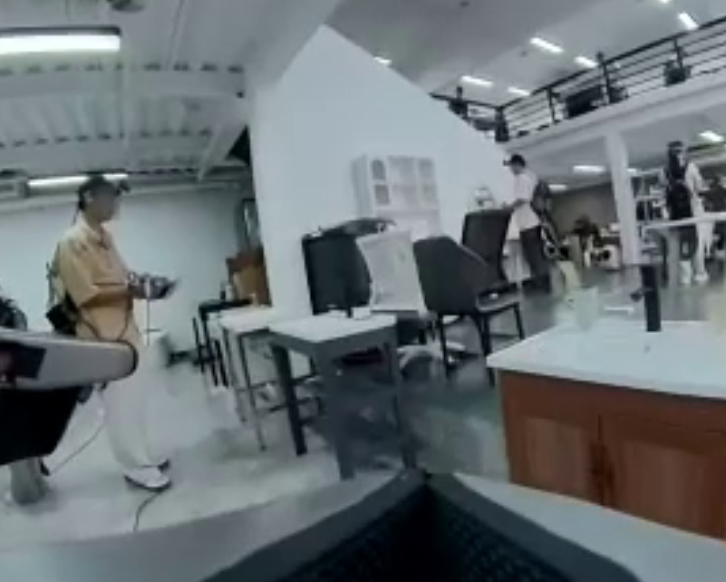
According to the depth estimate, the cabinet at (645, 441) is sixty-seven centimetres from the camera.
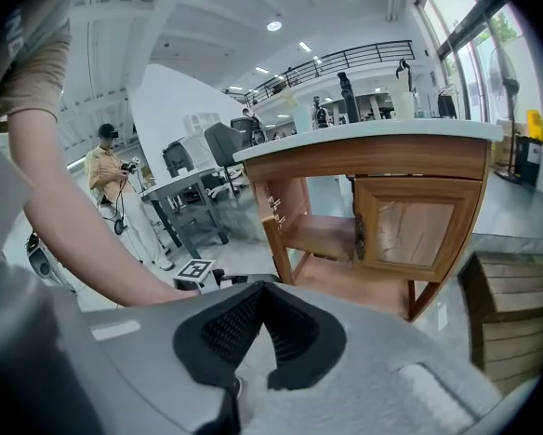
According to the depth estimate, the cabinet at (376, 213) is twenty-eight centimetres from the camera.
